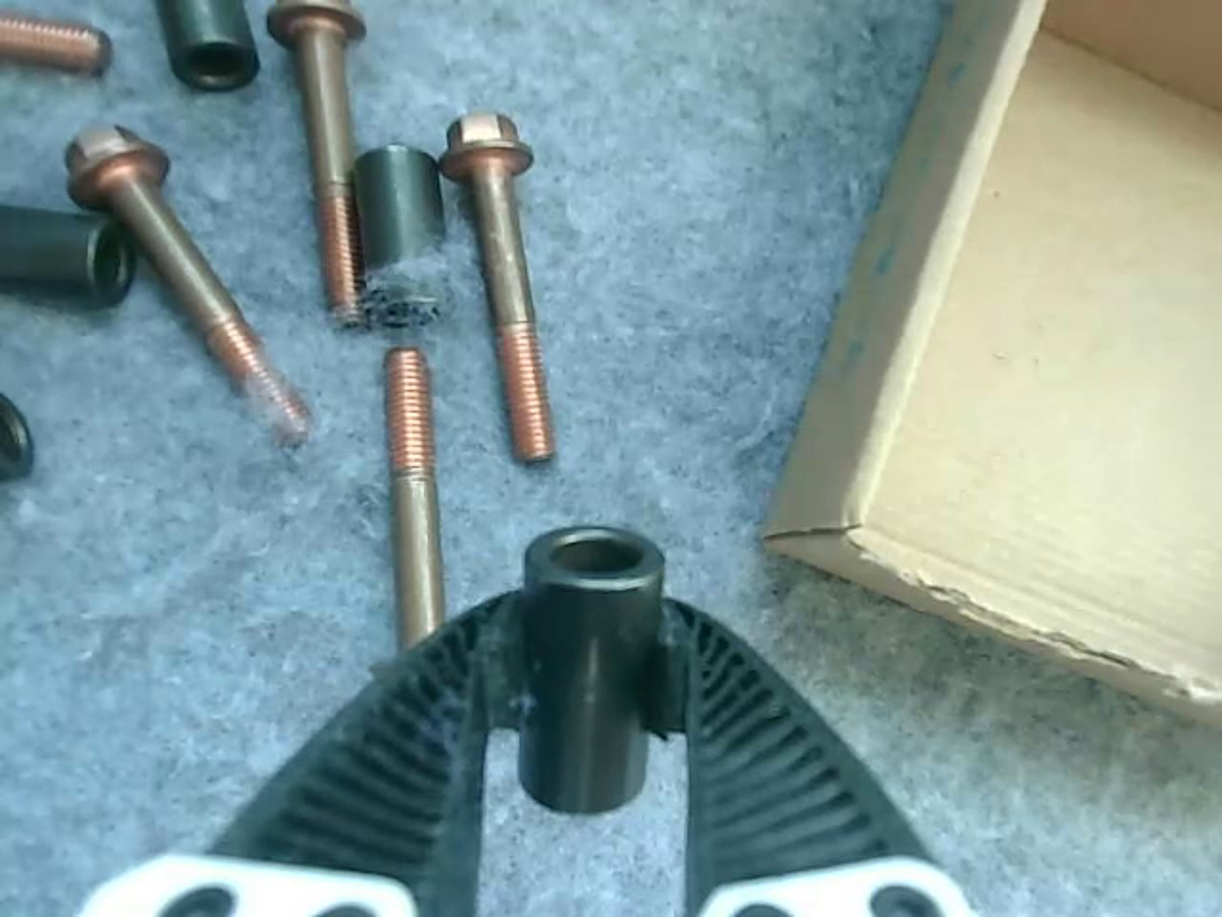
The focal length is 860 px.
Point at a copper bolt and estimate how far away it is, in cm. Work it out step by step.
Pixel: (485, 153)
Endpoints: (483, 112), (504, 392)
Size in pixels = √((504 − 483)² + (392 − 112)²) = 281 px
True size ≈ 6.0 cm
Depth = focal length × true size ÷ size in pixels = 860 × 6.0 ÷ 281 = 18.4 cm
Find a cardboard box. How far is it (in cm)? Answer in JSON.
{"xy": [1007, 453], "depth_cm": 20.3}
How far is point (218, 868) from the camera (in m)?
0.072
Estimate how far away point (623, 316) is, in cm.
19.7
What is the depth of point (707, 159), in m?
0.206
